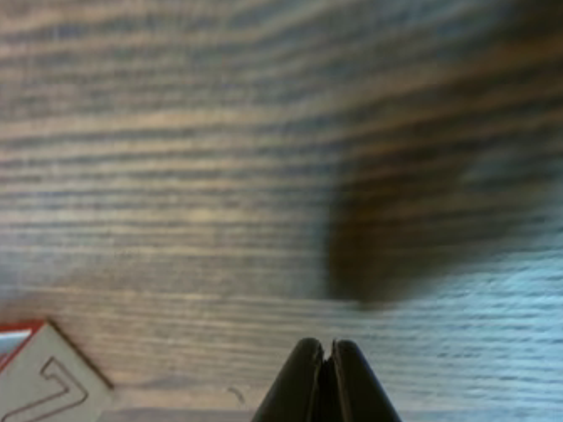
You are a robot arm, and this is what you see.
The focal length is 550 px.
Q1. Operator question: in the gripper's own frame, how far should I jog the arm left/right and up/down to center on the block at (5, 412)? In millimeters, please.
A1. 77 mm to the left and 37 mm down.

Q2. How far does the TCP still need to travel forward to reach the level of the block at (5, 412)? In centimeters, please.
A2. 2.2 cm.

